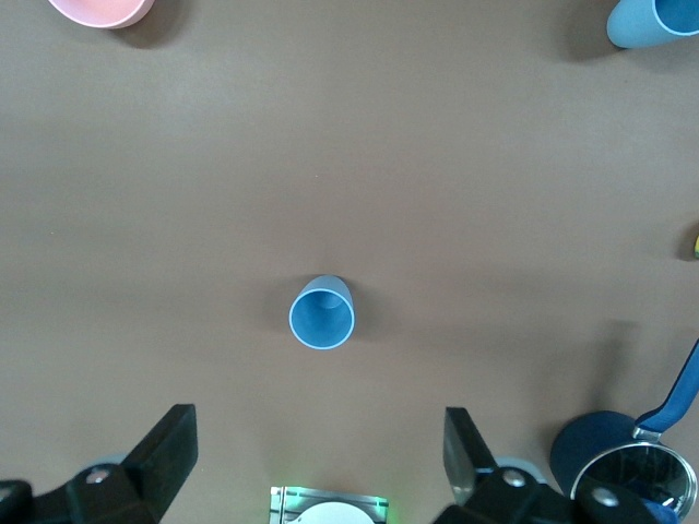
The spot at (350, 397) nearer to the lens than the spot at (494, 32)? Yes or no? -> no
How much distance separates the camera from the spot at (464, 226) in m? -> Roughly 0.581m from the viewpoint.
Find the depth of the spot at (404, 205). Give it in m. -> 0.576m, roughly.
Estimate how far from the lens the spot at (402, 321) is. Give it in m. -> Estimated at 0.619m.
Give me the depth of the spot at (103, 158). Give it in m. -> It's roughly 0.570m from the lens.
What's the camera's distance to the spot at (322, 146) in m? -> Around 0.559m.
